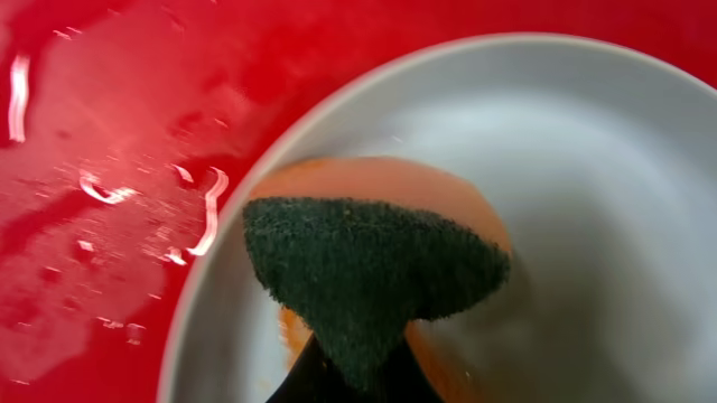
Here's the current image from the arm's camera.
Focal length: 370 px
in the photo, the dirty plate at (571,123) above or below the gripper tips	above
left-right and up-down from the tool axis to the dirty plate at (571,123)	right 2.5 inches, up 1.8 inches
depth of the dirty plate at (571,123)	4.2 inches
